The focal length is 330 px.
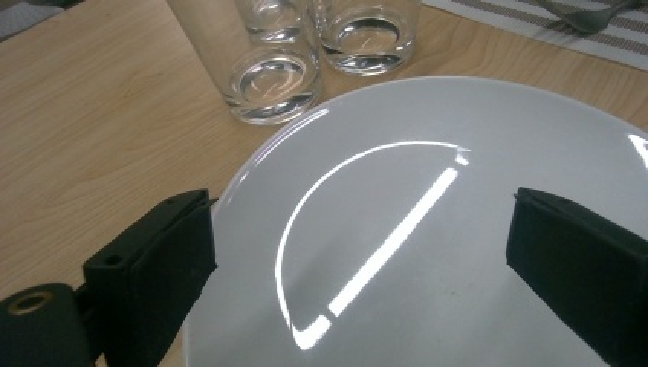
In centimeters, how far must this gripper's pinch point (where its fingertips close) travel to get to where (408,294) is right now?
4.7

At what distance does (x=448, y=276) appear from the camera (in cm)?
13.2

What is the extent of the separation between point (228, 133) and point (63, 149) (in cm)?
11.4

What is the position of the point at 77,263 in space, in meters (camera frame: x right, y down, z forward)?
(-0.125, 0.041, 0.166)

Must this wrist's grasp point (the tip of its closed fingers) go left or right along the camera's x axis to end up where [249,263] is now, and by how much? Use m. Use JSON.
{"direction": "left", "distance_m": 0.041}

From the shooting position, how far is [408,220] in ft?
0.48

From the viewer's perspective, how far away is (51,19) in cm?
32.5

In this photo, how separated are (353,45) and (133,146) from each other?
0.504 feet

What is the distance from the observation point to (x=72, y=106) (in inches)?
9.48

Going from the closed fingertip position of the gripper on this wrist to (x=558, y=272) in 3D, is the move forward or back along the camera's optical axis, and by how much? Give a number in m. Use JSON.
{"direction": "back", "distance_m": 0.036}

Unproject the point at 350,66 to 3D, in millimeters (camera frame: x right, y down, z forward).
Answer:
(18, -75, 215)

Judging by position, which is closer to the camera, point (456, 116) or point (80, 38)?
point (456, 116)

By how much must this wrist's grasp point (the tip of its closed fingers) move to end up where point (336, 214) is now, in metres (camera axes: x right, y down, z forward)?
(-0.005, 0.008, 0.040)

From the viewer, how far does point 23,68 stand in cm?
28.0

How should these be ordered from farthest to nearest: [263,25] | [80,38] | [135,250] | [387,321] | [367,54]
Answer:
1. [80,38]
2. [367,54]
3. [263,25]
4. [387,321]
5. [135,250]

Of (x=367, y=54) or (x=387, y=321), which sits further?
(x=367, y=54)

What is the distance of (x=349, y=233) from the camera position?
14.7 cm

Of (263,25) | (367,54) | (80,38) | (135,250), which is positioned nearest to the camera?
(135,250)

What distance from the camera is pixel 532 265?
8.4 cm

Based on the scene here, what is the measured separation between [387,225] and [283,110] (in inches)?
3.72

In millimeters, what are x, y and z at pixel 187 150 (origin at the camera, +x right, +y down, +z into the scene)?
(-83, -19, 201)

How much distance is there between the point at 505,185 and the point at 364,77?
0.11 m

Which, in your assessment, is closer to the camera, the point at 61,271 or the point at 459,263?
the point at 459,263

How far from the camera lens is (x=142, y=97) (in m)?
0.24

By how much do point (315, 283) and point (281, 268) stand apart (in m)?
0.02

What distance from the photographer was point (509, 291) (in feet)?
0.41

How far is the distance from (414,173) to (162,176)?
0.14 metres
